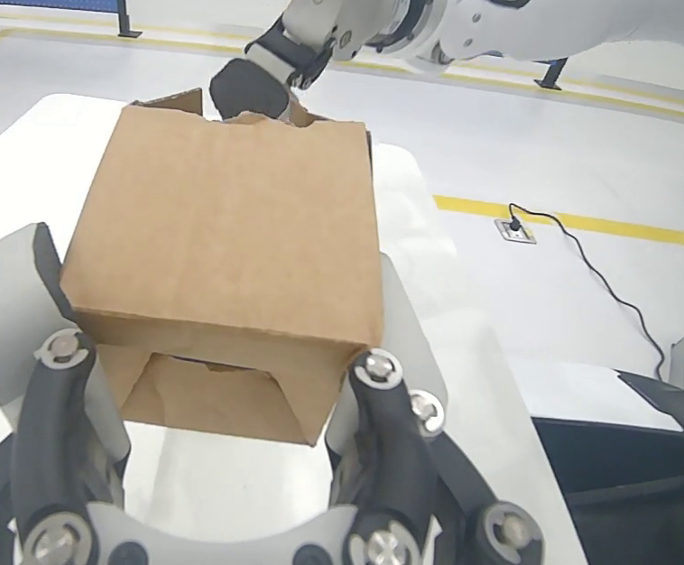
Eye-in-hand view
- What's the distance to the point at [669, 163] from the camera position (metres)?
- The point at [669, 163] appears at a camera distance of 2.554 m.
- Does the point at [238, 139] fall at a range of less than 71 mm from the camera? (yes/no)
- No.
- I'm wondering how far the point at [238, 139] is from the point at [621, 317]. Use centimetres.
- The actual distance between the point at [621, 317] and the point at [238, 139] is close to 169.1 cm.
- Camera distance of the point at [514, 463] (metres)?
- The point at [514, 463] has a depth from the camera of 0.361 m.
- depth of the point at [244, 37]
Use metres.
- In this image, the depth of the point at [244, 37] is roughly 2.782 m.
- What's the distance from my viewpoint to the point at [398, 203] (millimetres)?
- Looking through the camera, the point at [398, 203] is about 596 mm away.
